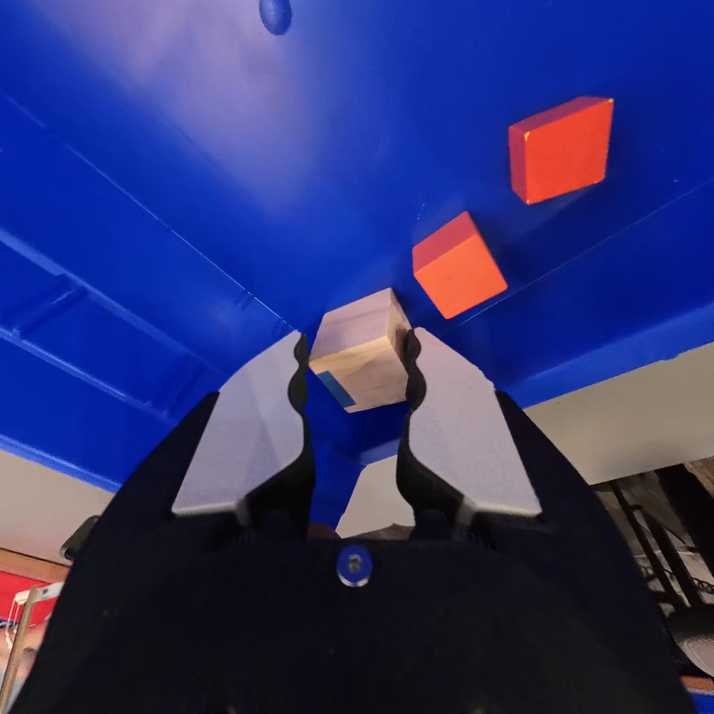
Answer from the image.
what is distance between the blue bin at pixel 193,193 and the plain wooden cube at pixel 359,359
~10.0 centimeters
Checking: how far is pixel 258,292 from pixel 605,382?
Best guess: 19.7 centimeters.
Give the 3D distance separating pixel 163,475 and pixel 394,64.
About 13.2 centimeters.
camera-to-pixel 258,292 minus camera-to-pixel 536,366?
4.5 centimeters more distance.
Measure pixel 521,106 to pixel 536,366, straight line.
Roughly 8.6 centimeters.
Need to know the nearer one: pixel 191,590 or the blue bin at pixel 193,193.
The closer one is pixel 191,590.
